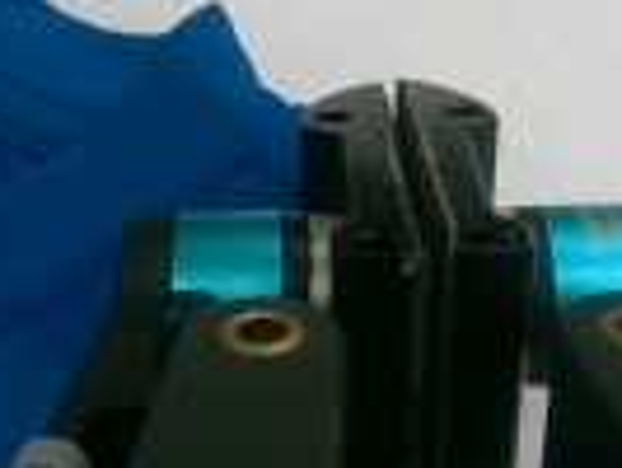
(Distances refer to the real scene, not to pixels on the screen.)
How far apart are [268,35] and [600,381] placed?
5.54 inches

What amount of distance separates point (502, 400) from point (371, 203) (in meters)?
0.020

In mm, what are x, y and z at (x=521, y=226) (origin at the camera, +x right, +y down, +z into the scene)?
(18, -1, 88)

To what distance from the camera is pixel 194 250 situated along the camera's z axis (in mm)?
90

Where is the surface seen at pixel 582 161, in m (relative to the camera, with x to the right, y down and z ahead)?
(0.048, -0.013, 0.181)

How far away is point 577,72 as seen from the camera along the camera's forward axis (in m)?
0.191

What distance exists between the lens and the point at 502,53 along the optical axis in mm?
194

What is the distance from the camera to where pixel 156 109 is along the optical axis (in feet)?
0.524

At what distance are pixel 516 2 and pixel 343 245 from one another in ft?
0.421

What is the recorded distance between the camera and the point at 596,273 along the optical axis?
88 mm

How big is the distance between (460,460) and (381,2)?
0.129 meters

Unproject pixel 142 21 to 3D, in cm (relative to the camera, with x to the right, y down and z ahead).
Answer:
(-3.4, -4.3, 20.2)

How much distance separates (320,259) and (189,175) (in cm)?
7.0

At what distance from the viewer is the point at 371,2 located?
202mm

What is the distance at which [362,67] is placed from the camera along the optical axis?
193 millimetres

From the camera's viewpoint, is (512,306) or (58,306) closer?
(512,306)

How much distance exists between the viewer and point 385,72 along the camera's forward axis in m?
0.193

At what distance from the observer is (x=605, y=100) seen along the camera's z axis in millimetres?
187

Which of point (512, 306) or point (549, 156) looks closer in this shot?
point (512, 306)

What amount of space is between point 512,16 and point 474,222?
121 millimetres
